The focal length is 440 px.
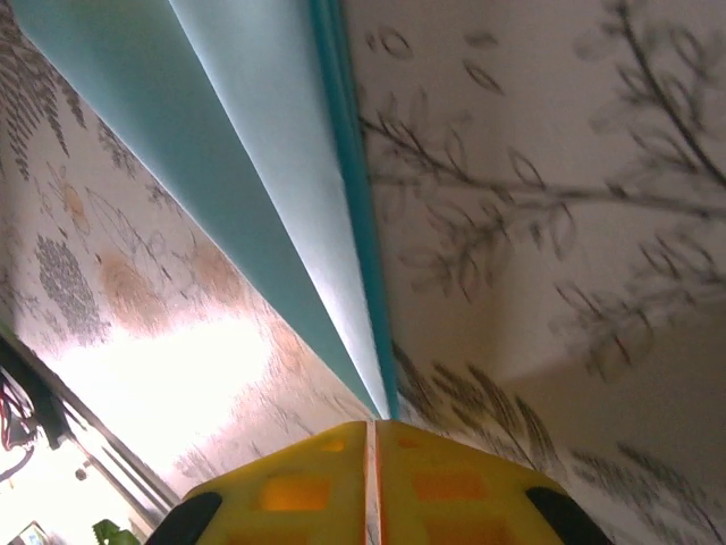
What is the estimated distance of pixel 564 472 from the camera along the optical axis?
7.6 cm

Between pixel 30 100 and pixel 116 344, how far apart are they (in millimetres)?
94

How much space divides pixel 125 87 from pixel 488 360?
103 mm

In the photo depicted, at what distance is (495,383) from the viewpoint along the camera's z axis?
0.251 ft

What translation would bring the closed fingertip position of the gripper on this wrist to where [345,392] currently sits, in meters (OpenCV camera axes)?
(-0.006, -0.008, 0.009)

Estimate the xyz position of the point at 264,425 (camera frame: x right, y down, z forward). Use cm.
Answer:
(-3.0, 4.6, 13.2)

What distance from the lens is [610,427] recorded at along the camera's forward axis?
2.64 inches

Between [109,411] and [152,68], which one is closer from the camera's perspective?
[152,68]

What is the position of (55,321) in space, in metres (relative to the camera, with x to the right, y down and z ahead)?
(-0.157, 0.025, 0.221)

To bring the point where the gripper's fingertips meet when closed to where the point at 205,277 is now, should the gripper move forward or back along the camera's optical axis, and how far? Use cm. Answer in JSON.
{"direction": "forward", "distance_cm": 2.5}

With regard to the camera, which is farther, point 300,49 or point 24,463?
point 24,463

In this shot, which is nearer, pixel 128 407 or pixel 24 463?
pixel 128 407

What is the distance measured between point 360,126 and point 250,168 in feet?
0.095

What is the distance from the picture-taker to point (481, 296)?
71mm

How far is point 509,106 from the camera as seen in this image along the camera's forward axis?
0.057 meters

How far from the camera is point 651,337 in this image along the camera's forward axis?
0.192 ft

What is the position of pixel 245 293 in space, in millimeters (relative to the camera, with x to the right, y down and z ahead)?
(-30, 5, 110)

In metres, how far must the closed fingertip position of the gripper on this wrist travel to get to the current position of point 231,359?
0.054

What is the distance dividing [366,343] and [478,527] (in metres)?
0.039

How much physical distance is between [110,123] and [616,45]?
117 mm

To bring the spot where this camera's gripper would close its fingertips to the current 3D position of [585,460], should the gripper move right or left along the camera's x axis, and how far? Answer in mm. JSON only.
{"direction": "right", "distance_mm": 35}

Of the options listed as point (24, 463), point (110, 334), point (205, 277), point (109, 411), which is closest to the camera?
point (205, 277)

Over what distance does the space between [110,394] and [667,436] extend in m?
0.229

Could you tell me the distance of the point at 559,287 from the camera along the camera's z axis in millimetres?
63

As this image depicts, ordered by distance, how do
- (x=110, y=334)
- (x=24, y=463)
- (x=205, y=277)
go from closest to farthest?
(x=205, y=277) → (x=110, y=334) → (x=24, y=463)

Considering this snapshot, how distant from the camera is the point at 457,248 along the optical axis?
0.070 meters

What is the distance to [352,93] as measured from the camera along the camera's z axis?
0.231 ft
